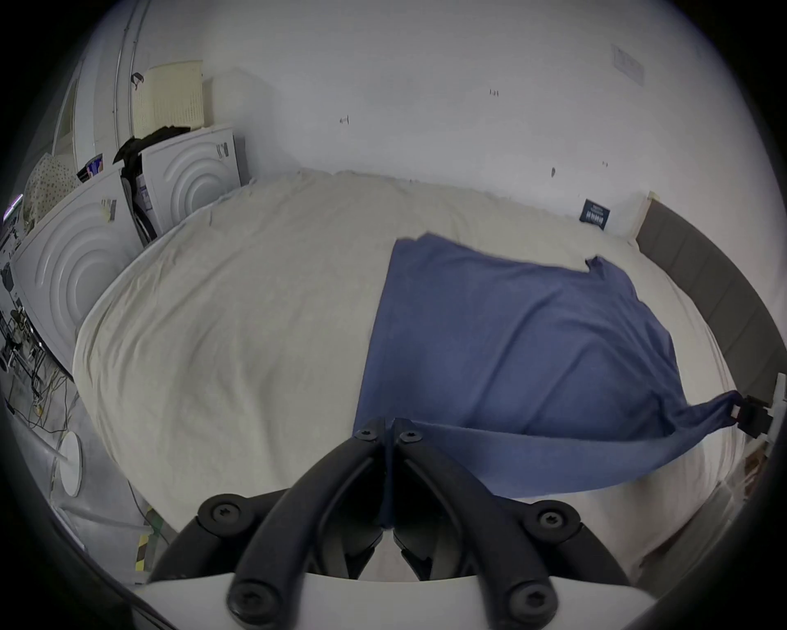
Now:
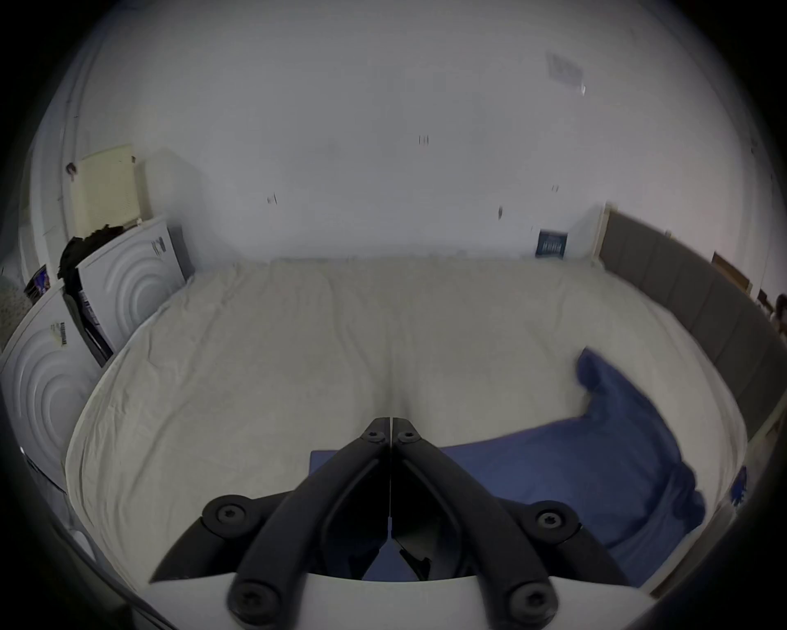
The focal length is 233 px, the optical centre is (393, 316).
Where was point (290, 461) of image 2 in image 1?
[367, 280]
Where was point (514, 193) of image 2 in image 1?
[568, 159]
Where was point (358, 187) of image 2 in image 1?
[429, 122]
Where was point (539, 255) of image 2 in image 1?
[582, 220]
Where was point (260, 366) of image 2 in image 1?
[337, 225]
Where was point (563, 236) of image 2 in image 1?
[606, 211]
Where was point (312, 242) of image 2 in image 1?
[376, 164]
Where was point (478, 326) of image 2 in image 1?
[528, 238]
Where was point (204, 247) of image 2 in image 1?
[266, 158]
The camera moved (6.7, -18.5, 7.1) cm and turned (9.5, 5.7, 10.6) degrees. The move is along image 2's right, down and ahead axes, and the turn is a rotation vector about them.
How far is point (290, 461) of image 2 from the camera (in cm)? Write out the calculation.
Match in image 1: (367, 280)
Lens distortion: too large to triangulate
Estimated depth ~ 26.1 cm
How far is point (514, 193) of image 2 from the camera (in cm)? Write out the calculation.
Match in image 1: (568, 159)
Lens distortion: too large to triangulate
Estimated depth ~ 81.6 cm
